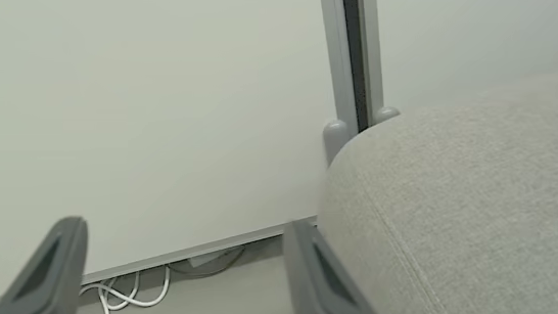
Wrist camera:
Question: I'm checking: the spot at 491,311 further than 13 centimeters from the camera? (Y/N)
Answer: Y

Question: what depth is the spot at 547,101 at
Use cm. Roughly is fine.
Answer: I'd say 46 centimeters.

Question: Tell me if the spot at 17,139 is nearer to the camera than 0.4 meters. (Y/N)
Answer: N

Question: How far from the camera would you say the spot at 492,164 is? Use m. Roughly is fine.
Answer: That's 0.40 meters.

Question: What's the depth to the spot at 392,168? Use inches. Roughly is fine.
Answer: Estimated at 18 inches.

